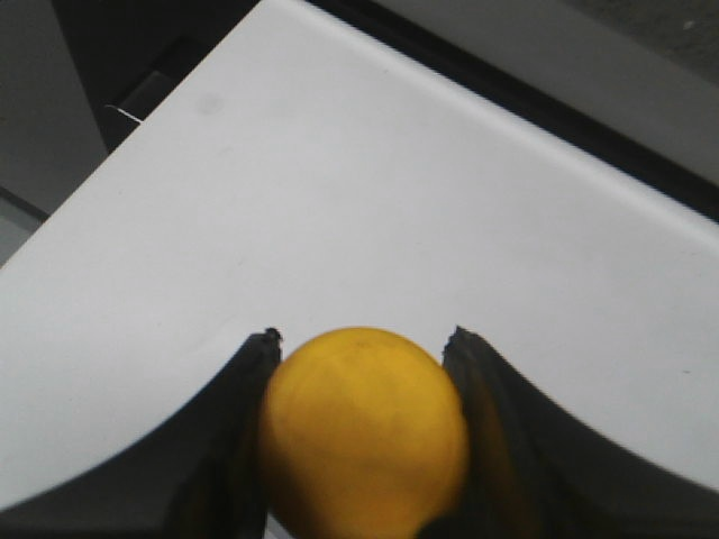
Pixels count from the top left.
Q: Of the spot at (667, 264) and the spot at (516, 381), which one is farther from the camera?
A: spot at (667, 264)
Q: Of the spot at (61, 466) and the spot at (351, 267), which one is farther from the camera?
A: spot at (351, 267)
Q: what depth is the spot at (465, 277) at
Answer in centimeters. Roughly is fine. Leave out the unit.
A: 20
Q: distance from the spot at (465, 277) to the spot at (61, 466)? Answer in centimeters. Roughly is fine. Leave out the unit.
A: 14
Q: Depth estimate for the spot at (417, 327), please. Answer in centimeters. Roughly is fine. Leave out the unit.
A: 19
